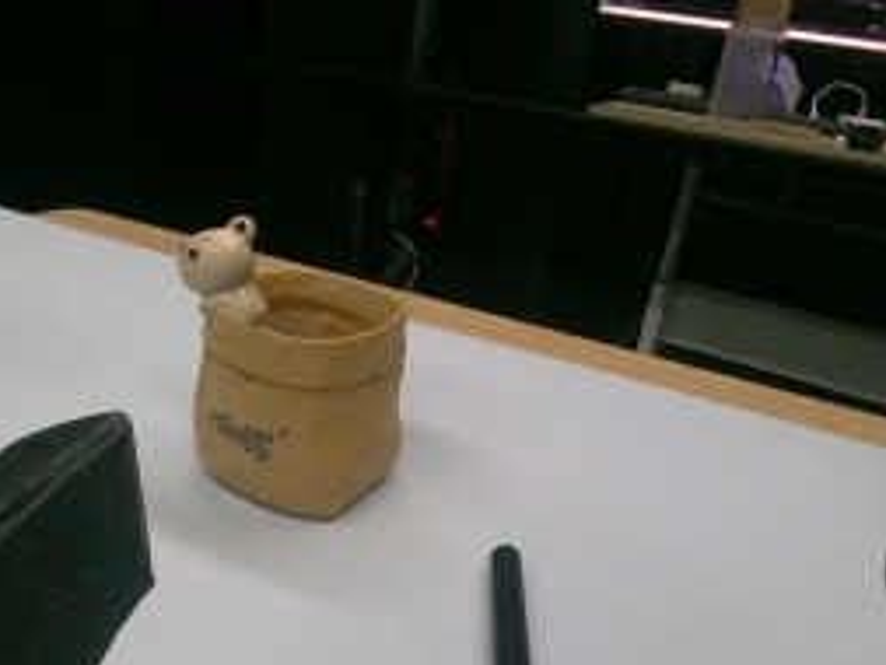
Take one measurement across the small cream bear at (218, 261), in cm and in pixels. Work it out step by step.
True span ≈ 2.9 cm
Edges: (214, 228), (225, 311)
Span in the image = √((225 - 214)² + (311 - 228)²) = 84 px
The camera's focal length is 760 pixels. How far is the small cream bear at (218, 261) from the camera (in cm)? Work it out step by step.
Distance = focal length × true span / span in the image = 760 × 2.9 / 84 = 26.2 cm
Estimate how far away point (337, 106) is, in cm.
156.0
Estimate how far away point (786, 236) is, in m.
1.572
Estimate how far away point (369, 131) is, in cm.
170.4
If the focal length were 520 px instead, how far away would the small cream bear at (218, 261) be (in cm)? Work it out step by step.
Distance = focal length × true span / span in the image = 520 × 2.9 / 84 = 18.0 cm
